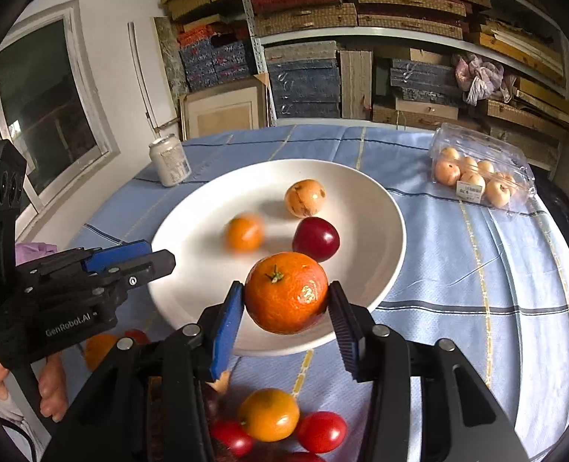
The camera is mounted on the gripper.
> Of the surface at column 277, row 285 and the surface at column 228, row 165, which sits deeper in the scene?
The surface at column 228, row 165
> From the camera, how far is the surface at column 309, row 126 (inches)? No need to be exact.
19 in
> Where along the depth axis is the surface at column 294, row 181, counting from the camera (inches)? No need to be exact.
12 in
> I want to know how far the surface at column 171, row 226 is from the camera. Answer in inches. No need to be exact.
10 in
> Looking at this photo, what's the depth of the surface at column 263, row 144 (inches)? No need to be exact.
18 in
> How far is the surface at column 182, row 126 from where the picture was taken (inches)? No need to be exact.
52 in
